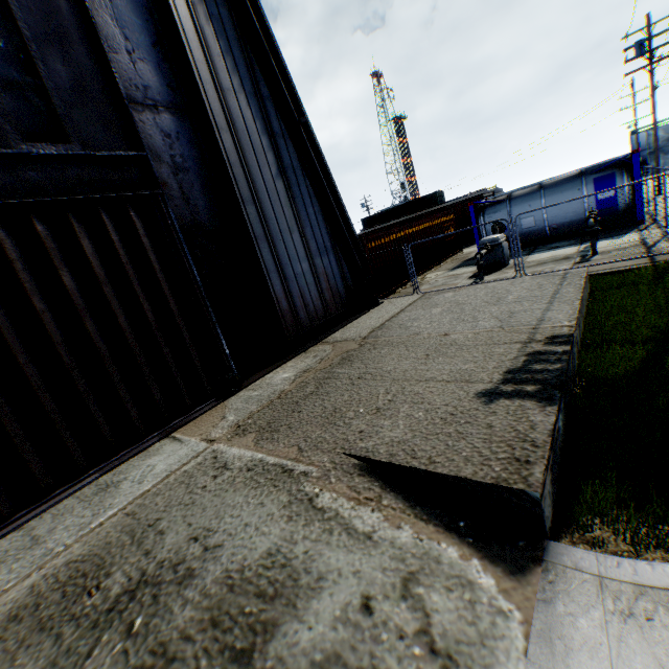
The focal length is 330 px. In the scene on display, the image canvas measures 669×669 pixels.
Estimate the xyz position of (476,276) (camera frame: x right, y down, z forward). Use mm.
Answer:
(6024, -2467, 14227)

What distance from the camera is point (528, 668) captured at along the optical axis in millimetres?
2117

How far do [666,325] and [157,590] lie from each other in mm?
7806

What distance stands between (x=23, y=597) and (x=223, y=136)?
344 inches

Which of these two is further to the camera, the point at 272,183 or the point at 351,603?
the point at 272,183

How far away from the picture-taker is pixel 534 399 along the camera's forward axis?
3.92 metres

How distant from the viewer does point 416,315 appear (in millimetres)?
9148

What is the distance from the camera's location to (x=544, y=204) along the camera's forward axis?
1633 centimetres

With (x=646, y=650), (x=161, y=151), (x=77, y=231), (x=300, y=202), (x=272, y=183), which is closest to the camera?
(x=646, y=650)

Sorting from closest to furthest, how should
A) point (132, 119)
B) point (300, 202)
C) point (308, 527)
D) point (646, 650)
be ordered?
point (646, 650) < point (308, 527) < point (132, 119) < point (300, 202)

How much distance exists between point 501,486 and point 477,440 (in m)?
0.67

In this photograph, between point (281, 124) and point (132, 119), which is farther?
point (281, 124)

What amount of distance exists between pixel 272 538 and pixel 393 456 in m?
1.48

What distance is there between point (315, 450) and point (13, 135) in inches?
254

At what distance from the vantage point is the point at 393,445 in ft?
12.8

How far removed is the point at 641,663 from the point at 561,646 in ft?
1.31

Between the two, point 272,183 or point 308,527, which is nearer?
point 308,527

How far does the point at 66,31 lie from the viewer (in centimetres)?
564

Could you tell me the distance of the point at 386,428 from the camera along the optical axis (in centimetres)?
429

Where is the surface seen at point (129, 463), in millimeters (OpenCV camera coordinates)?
(-3437, 2160, 5598)

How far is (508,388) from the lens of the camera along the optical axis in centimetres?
432

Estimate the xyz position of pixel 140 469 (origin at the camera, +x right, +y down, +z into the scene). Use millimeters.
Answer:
(-3043, 2125, 5250)

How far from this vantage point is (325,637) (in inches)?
94.3
